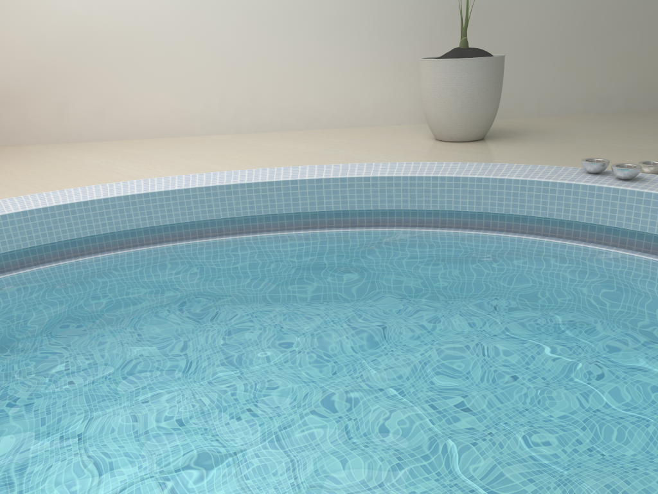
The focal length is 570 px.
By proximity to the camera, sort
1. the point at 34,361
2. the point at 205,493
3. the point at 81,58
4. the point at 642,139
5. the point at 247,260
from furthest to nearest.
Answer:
the point at 81,58 → the point at 642,139 → the point at 247,260 → the point at 34,361 → the point at 205,493

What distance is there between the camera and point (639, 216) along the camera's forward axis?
2.77 metres

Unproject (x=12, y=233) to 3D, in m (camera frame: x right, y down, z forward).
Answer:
(-1.65, -0.07, 2.98)

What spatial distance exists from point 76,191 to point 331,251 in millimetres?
1533

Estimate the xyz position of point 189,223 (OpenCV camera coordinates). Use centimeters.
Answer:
(-84, -14, 343)

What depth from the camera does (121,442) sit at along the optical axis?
170 centimetres

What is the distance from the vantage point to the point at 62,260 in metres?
3.19

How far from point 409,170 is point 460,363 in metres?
1.60

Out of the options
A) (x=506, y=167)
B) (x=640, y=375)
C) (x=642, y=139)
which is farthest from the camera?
(x=642, y=139)

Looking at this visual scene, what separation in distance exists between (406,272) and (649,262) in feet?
3.85

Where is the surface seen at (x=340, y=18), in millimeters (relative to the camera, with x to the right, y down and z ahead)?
(109, -2104, 5249)

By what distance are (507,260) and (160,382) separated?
177cm

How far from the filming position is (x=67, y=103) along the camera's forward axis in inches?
215

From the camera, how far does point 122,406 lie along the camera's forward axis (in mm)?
1865

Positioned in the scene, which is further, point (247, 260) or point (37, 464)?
point (247, 260)

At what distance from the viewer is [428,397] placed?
1.82 metres

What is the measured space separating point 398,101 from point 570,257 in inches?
121

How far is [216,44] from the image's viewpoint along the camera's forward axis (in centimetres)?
531

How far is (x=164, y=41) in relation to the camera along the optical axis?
529 centimetres

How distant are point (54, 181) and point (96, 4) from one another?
212cm

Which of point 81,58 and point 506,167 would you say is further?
point 81,58

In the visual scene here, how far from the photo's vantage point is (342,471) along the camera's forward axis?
5.04 feet

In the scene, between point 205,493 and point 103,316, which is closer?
point 205,493
